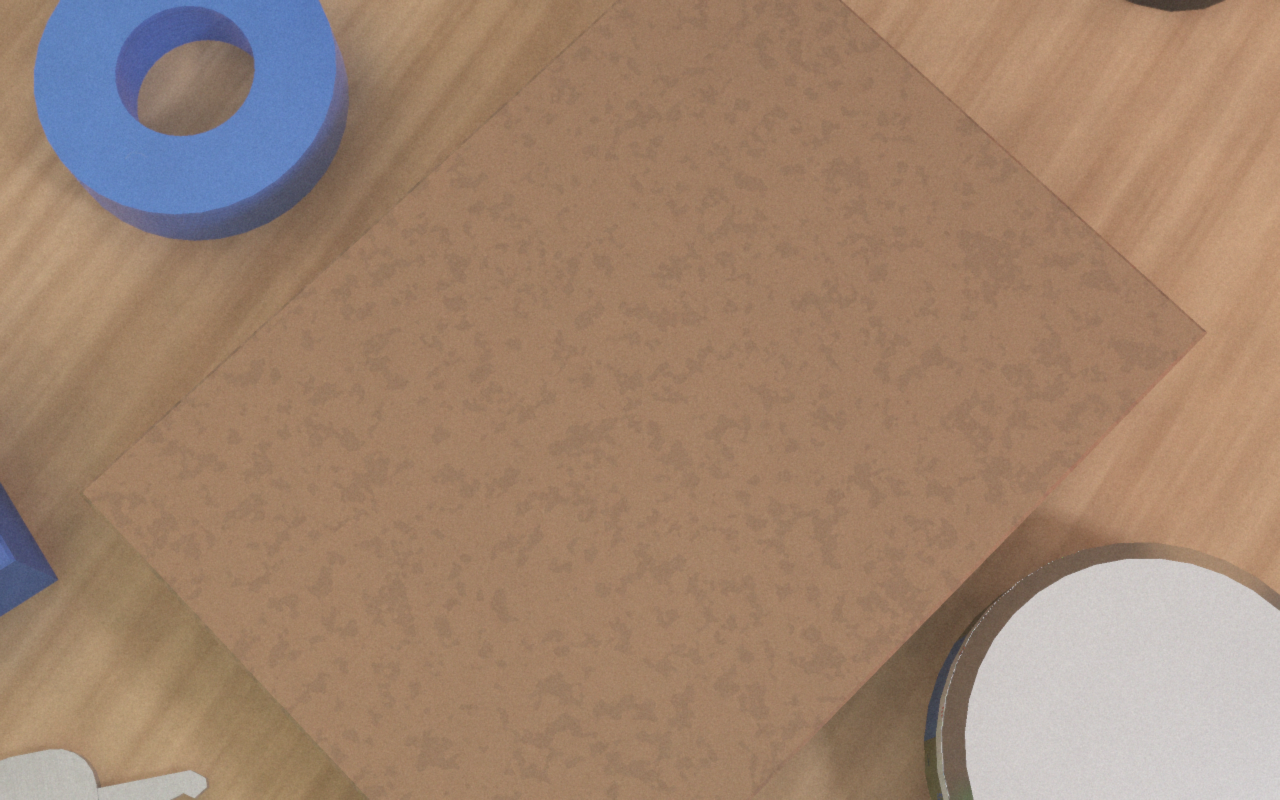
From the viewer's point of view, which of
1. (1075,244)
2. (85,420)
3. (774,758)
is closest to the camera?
(774,758)

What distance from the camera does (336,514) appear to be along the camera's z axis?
1.247ft

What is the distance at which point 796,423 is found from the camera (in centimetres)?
38.4

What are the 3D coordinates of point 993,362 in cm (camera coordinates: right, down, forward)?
(7.2, -0.8, 38.6)

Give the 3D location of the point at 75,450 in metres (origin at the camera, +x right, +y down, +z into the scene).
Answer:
(-0.129, 0.012, 0.432)

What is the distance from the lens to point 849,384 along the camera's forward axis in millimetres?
385

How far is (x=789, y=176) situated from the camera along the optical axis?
39.6 centimetres

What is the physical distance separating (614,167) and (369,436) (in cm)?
7.6

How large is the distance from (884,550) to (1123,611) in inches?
2.07

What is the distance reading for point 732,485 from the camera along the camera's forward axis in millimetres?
381

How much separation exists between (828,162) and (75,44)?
176 millimetres

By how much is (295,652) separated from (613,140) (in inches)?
4.89

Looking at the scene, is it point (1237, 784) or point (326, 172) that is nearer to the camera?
point (1237, 784)

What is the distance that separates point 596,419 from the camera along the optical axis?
0.384 metres

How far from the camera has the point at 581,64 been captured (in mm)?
402

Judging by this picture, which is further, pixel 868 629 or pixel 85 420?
pixel 85 420

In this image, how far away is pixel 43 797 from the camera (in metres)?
0.410

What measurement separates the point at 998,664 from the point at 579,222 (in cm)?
12.5

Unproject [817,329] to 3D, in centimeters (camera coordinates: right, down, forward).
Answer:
(3.6, -1.4, 38.8)

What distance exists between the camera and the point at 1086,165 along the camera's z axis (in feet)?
1.463

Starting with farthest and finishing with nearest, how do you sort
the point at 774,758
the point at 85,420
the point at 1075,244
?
the point at 85,420, the point at 1075,244, the point at 774,758

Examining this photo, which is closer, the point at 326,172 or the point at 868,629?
the point at 868,629
